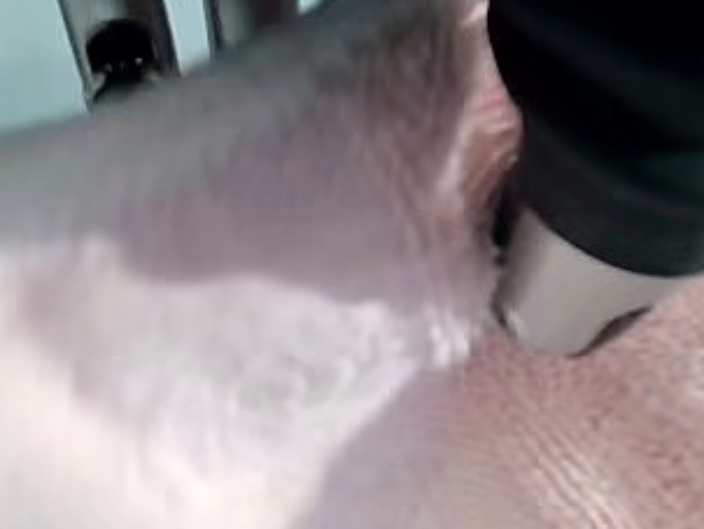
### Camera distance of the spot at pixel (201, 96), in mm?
~119 millimeters.

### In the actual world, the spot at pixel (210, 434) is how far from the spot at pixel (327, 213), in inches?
~1.6 inches.

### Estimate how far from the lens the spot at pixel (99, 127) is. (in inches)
~4.9 inches.

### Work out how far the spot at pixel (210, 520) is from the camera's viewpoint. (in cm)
~11.6 centimeters.

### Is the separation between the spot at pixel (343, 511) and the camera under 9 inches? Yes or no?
Yes.

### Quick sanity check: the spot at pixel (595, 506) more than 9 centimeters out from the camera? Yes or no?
Yes.

